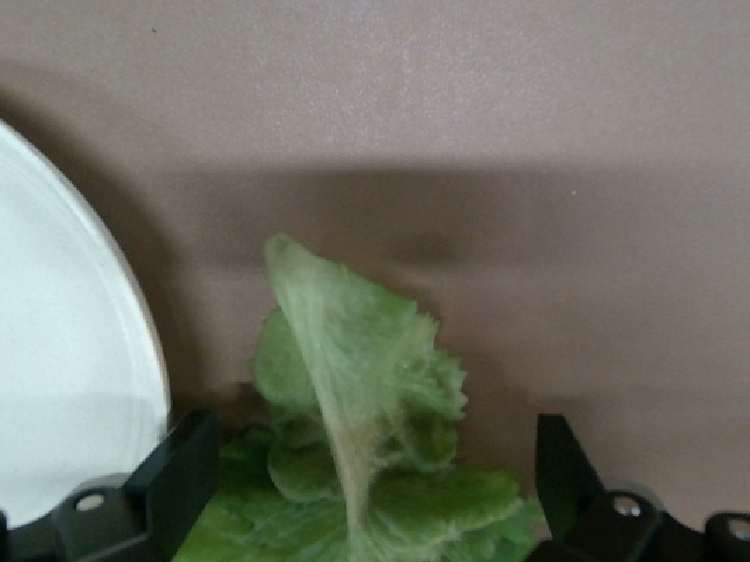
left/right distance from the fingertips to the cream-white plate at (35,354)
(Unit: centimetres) My estimate is 10.5 centimetres left.
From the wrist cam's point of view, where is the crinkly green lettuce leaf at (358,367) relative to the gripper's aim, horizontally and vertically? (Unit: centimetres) Adjust 0.5 centimetres left and 2.5 centimetres up.
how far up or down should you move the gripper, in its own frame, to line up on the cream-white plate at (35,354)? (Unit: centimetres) I'd say 2.2 centimetres up.
